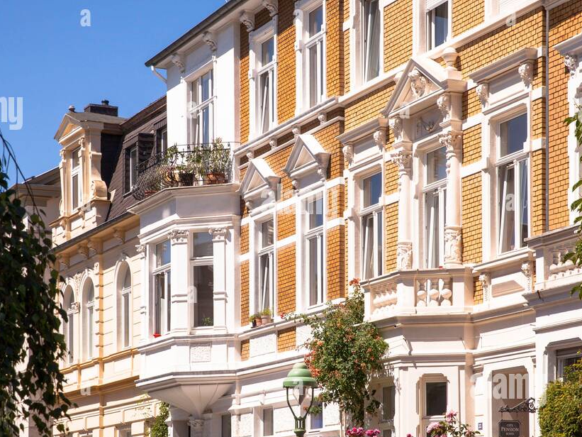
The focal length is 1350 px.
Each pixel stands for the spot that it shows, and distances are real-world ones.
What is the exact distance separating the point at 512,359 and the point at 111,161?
1964 centimetres

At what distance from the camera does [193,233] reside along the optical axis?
27995 mm

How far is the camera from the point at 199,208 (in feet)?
91.2

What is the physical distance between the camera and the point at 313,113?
2457cm

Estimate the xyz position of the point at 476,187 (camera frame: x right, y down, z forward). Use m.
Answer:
(2.72, -0.45, 19.84)

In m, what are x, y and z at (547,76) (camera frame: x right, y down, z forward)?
(3.51, -1.93, 18.43)

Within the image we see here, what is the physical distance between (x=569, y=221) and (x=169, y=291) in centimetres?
1344

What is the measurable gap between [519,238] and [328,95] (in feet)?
21.4

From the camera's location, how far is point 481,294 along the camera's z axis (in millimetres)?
19705

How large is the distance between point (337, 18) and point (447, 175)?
5060 millimetres

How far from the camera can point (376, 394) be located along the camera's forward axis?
21597mm

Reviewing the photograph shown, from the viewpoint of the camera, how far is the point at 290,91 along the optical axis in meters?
25.8

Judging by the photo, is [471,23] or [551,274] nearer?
[551,274]

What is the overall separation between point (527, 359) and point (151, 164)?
1398 cm

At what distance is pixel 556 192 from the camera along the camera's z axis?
17.9 metres

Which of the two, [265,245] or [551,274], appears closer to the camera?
[551,274]

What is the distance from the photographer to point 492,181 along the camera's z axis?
19.5 meters

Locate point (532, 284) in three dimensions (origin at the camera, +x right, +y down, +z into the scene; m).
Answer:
(3.27, 0.89, 18.22)

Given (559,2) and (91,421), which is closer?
(559,2)

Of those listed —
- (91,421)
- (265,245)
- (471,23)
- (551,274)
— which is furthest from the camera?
(91,421)

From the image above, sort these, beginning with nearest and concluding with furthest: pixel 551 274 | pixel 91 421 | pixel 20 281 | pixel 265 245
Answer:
pixel 20 281 < pixel 551 274 < pixel 265 245 < pixel 91 421

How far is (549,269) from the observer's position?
17.5 metres

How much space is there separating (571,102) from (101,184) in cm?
2018
